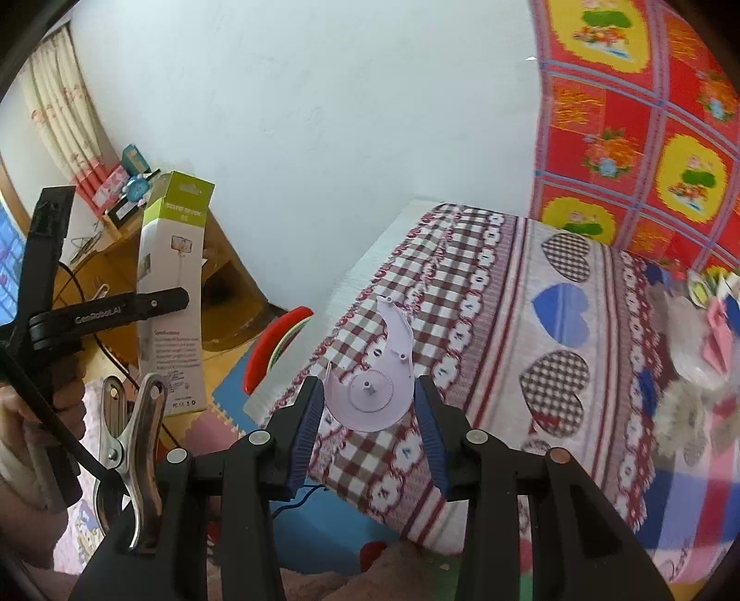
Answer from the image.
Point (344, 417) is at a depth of 12.6 centimetres.
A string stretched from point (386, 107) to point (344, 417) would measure 40.4 centimetres.
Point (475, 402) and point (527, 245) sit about 21.8 centimetres from each other.
